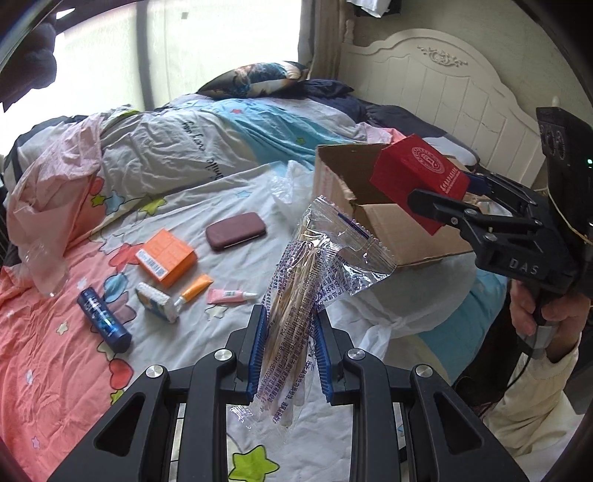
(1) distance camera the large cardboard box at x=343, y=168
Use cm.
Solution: That's 37.0 cm.
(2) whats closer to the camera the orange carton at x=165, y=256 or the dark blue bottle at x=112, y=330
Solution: The dark blue bottle is nearer the lens.
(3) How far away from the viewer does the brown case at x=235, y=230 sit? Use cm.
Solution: Close to 39.6 cm.
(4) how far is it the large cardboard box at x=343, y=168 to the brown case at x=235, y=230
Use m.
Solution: I'd say 0.218 m.
